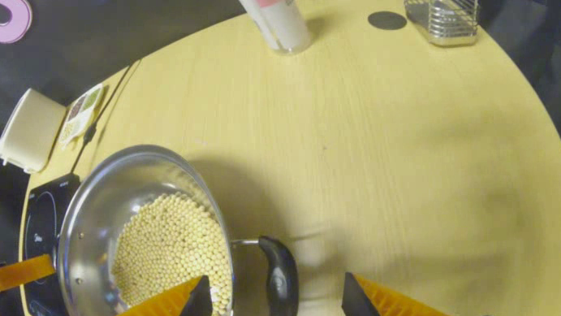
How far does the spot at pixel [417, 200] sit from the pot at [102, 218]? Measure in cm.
The distance is about 38.4 centimetres.
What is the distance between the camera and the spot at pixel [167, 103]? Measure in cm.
It's about 39.5 centimetres away.
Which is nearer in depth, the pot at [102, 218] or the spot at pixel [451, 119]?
I'd say the spot at pixel [451, 119].
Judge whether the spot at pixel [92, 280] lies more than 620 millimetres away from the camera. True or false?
False
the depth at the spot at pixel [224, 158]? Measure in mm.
It's 305 millimetres away.
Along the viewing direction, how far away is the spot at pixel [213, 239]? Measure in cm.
Around 25.9 centimetres.
